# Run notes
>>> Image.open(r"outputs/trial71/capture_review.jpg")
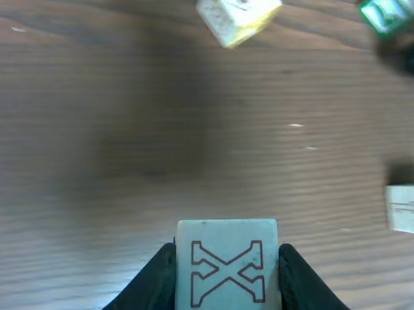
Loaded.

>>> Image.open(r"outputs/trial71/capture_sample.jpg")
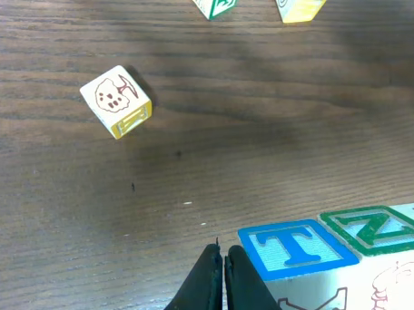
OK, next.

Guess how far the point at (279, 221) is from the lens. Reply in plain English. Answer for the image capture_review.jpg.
The distance from the camera to the point at (279, 221) is 17.9 cm.
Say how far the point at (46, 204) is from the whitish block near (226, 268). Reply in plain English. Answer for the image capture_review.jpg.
The distance from the point at (46, 204) to the whitish block near (226, 268) is 11.3 cm.
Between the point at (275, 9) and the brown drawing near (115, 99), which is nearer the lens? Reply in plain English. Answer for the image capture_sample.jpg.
Between the brown drawing near (115, 99) and the point at (275, 9), the one closer to the camera is the brown drawing near (115, 99).
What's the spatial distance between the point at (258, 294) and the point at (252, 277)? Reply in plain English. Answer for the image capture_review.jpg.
Measured in 3D, the distance from the point at (258, 294) to the point at (252, 277) is 0.5 cm.
